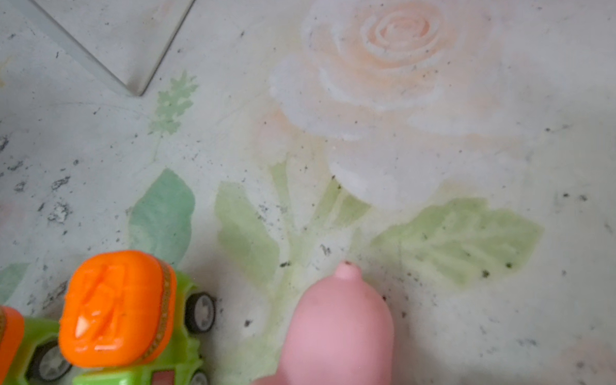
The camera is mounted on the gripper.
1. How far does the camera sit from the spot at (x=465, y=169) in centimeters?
11.9
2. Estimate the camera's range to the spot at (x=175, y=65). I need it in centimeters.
19.1
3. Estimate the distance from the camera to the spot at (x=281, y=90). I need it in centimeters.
16.1
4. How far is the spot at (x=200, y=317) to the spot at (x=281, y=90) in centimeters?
9.5
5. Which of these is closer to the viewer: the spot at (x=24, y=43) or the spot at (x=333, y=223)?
spot at (x=333, y=223)
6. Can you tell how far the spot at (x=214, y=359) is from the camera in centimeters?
11.9
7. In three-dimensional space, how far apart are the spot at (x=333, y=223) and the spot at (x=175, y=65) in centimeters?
12.2
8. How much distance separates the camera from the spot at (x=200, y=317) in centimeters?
11.7
